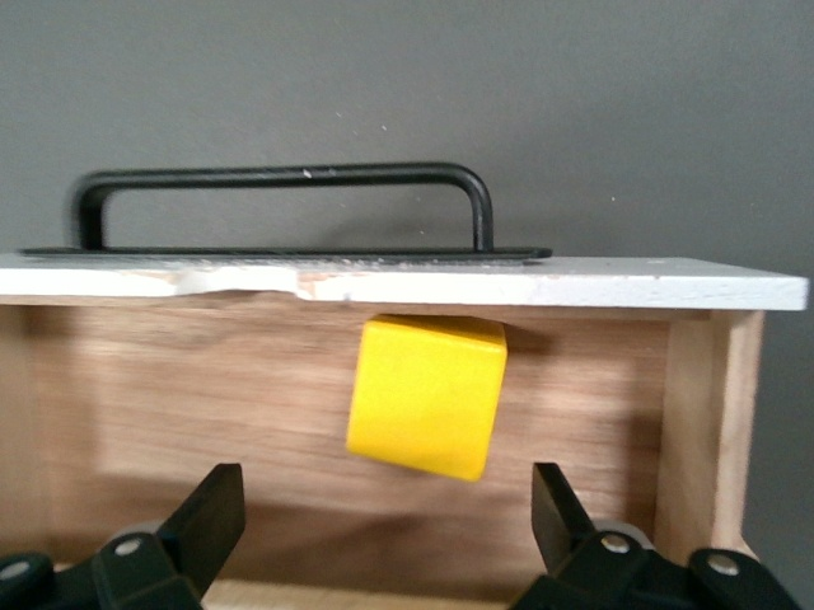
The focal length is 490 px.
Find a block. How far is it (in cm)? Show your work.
Position in the image: (427, 369)
Edges: (410, 467), (440, 316)
Size in the image = sqrt((440 - 410)^2 + (467 - 316)^2) = 154 px
True size: about 5.5 cm
Depth = focal length * true size / size in the image = 490 * 5.5 / 154 = 17.5 cm
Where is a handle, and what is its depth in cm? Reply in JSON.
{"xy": [94, 189], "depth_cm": 18.6}
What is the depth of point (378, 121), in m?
0.32
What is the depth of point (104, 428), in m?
0.24
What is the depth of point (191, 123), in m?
0.33
